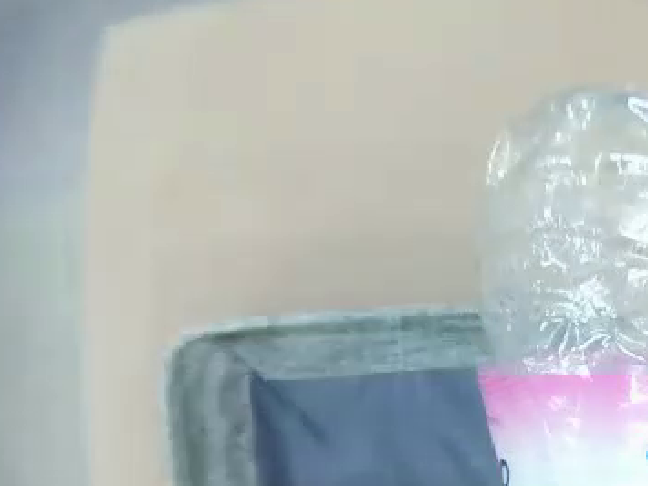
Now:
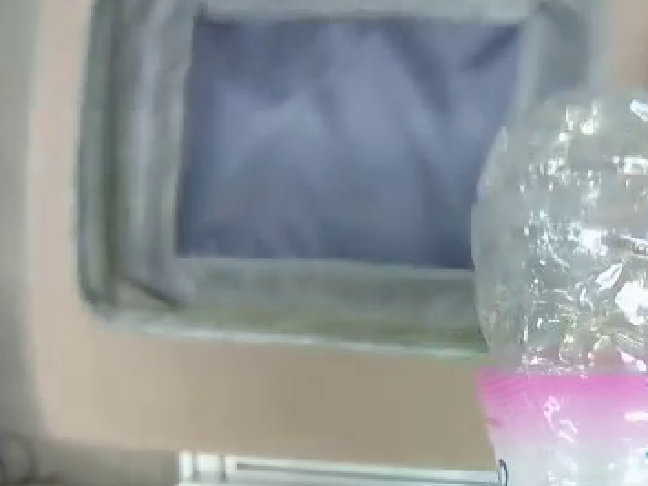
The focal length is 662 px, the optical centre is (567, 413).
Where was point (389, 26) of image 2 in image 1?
[433, 376]
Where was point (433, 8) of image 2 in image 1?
[466, 358]
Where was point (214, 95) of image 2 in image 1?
[283, 455]
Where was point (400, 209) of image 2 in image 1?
out of view
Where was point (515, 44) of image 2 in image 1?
hidden
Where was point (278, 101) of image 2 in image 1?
[345, 457]
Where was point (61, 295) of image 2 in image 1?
out of view
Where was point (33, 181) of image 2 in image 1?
out of view
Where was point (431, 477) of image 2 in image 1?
out of view
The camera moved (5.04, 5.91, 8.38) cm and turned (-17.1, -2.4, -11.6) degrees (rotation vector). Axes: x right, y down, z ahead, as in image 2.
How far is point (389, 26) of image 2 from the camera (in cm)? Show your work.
Same point in image 1: (433, 376)
Lens distortion: too large to triangulate
Depth by eye: about 33.5 cm
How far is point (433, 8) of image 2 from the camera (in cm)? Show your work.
Same point in image 1: (466, 358)
Lens distortion: too large to triangulate
Depth by eye: about 33.3 cm
